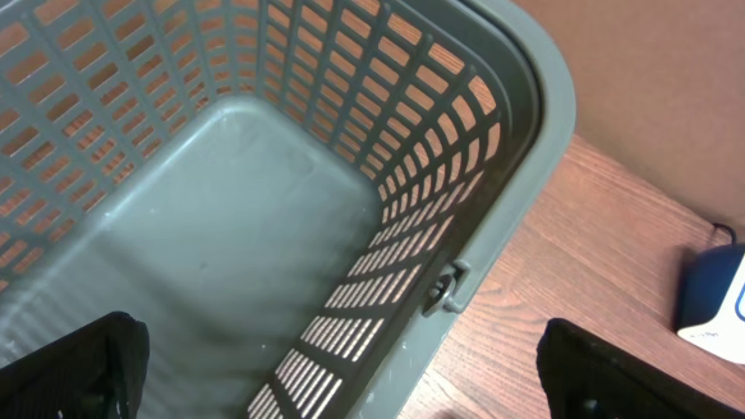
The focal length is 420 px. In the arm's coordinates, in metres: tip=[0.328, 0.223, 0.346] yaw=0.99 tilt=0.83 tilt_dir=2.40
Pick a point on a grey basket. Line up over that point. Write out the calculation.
Grey basket: pixel (248, 139)
Where the gripper would land: (276, 344)
Error right in the image ≈ -0.044 m
Error up in the image ≈ 0.214 m
Image right, in the arm's axes = (cos(yaw), sin(yaw)) = (cos(0.99), sin(0.99)) = (0.549, 0.836)
Image up, in the arm's axes = (-sin(yaw), cos(yaw)) = (-0.836, 0.549)
Move = error right × image right + error up × image up = -0.044 × (0.549, 0.836) + 0.214 × (-0.836, 0.549) = (-0.203, 0.081) m
Goal = tip + move = (0.328, 0.223) + (-0.203, 0.081) = (0.125, 0.304) m
Length of the move = √((-0.203)² + 0.081²) = 0.219 m
Lined up before moving (within 0.02 m)? 0.219 ≥ 0.02, so no
